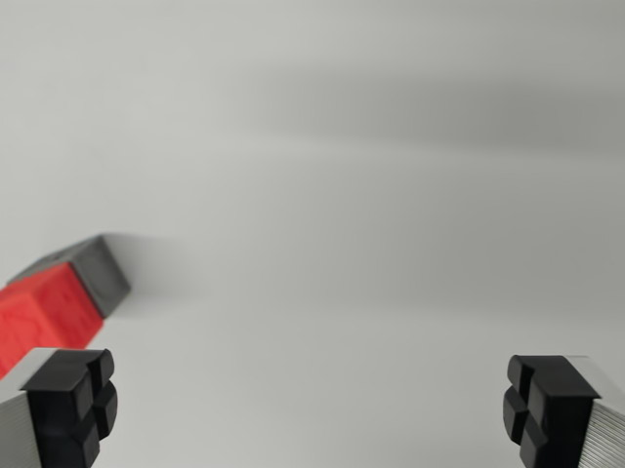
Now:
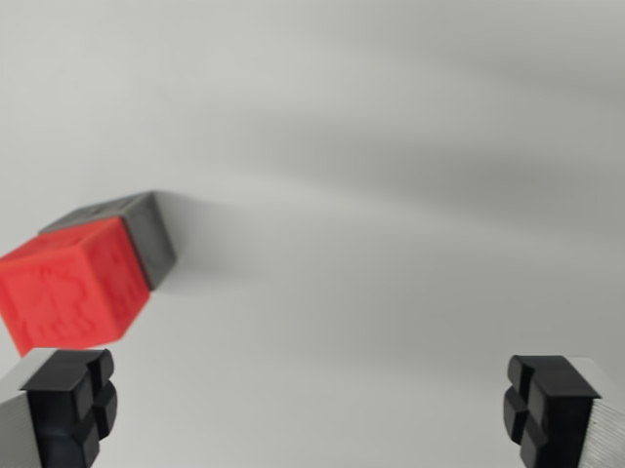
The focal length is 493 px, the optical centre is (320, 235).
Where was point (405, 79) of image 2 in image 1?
[297, 114]
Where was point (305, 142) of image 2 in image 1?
[222, 177]
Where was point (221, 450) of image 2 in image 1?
[197, 447]
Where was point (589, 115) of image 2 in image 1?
[459, 123]
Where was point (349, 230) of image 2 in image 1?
[273, 246]
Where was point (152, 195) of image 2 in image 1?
[101, 238]
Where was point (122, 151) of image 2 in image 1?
[71, 205]
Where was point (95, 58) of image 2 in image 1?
[37, 132]
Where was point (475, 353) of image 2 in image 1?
[401, 337]
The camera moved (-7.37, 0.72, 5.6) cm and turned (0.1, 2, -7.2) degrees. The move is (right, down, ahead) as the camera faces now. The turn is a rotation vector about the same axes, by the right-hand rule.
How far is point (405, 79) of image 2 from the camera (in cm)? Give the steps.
In image 1: (297, 114)
Lens distortion: small
With the camera's turn undone = (297, 114) rotated by (-0.1, -2, 7.2) degrees = (295, 112)
Parallax in x = 295 − 405 = -110 px
Pixels from centre = 295 − 320 = -25 px
Depth = (focal length × move right − pixels from centre × move ahead) ÷ parallax = (493 × (-7.37) − (-25) × 5.6) ÷ (-110) = (-3633.41 − (-140)) ÷ (-110) = -3493.41 ÷ (-110) = 31.8 cm
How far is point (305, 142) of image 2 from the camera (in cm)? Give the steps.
In image 1: (222, 177)
Lens distortion: small
With the camera's turn undone = (222, 177) rotated by (-0.1, -2, 7.2) degrees = (212, 164)
Parallax in x = 212 − 305 = -93 px
Pixels from centre = 212 − 320 = -108 px
Depth = (focal length × move right − pixels from centre × move ahead) ÷ parallax = (493 × (-7.37) − (-108) × 5.6) ÷ (-93) = (-3633.41 − (-604.8)) ÷ (-93) = -3028.61 ÷ (-93) = 32.6 cm
